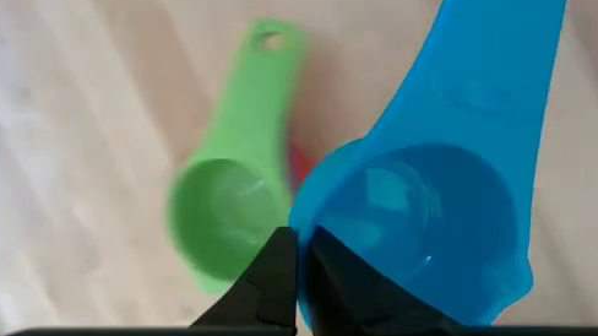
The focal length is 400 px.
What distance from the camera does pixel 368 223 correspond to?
130 mm

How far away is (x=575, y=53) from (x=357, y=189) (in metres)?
0.15

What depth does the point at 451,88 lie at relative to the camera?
0.414 ft

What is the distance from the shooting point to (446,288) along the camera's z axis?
0.444 feet

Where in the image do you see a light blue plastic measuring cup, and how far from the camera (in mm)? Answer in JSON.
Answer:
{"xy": [450, 222], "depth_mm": 136}

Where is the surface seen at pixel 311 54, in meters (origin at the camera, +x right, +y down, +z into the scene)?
(0.007, -0.066, 0.233)

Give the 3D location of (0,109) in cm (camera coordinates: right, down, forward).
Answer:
(-25.0, -4.9, 31.2)

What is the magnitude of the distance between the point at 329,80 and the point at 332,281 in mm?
174

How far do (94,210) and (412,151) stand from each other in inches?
10.54

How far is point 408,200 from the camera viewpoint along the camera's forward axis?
0.13 meters

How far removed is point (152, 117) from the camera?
272 mm

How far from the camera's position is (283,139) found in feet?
0.62

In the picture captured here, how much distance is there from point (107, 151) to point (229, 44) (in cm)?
12.7

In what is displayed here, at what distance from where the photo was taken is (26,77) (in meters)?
0.30

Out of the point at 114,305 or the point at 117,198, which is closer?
the point at 117,198

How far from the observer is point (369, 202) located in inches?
5.10

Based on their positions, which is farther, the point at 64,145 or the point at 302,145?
the point at 64,145

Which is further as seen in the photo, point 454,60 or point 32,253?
point 32,253
